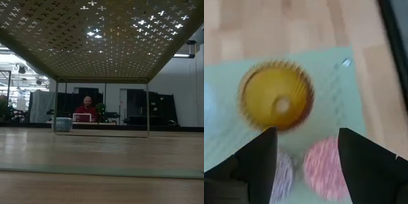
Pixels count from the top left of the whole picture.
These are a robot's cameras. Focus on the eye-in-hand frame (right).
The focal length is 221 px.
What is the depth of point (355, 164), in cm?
8.5
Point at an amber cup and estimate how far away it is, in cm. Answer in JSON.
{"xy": [275, 96], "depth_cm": 19.5}
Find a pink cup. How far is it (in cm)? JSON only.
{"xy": [329, 168], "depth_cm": 22.3}
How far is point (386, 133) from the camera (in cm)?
39.5
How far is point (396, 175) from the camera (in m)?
0.062
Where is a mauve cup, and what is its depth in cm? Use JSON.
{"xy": [284, 174], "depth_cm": 22.8}
